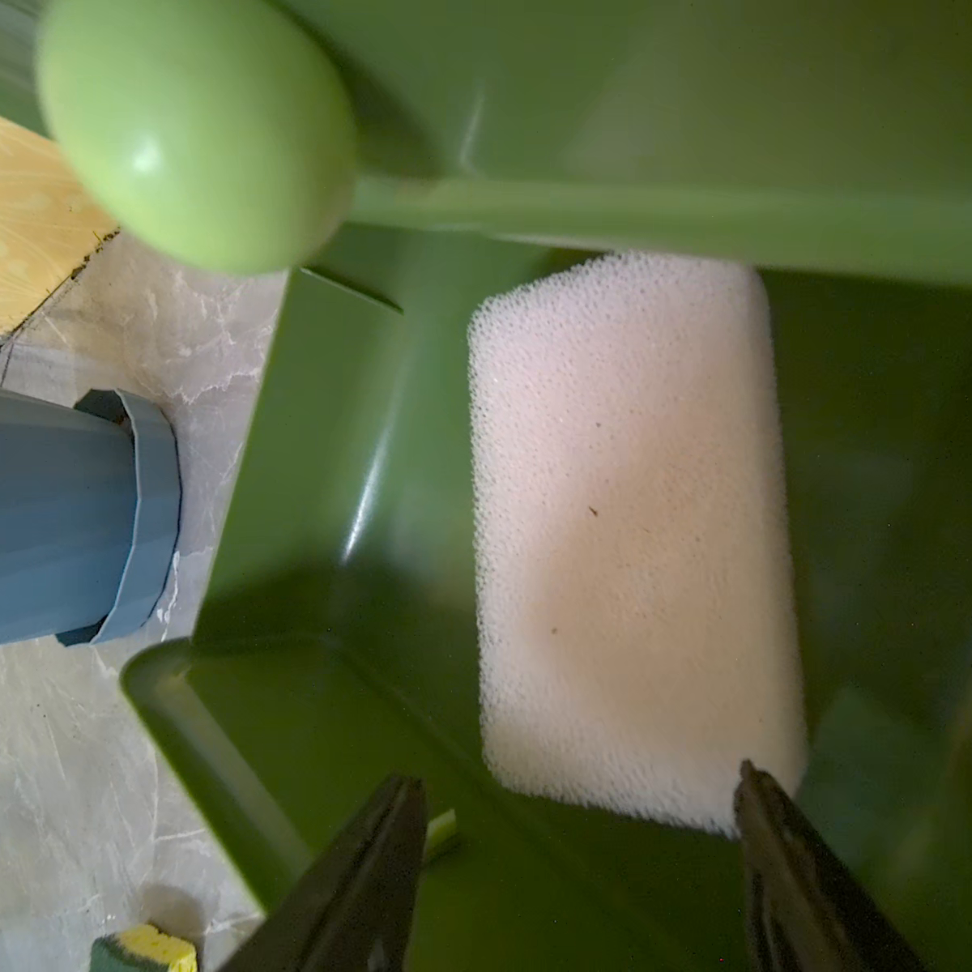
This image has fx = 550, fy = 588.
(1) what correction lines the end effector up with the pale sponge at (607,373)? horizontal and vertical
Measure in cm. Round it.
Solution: right 1 centimetre, then up 5 centimetres
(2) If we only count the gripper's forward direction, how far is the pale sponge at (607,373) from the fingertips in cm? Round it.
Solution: 7 centimetres
